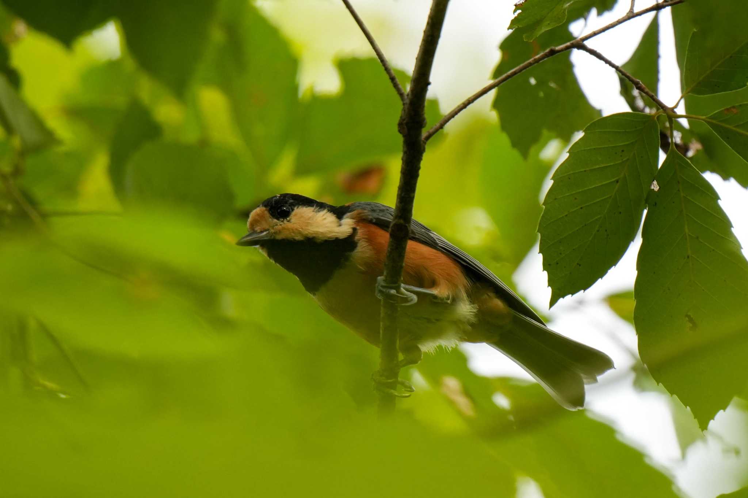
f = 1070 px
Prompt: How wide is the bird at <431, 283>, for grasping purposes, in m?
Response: approximately 0.050 metres

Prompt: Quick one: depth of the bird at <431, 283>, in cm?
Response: approximately 34.3 centimetres

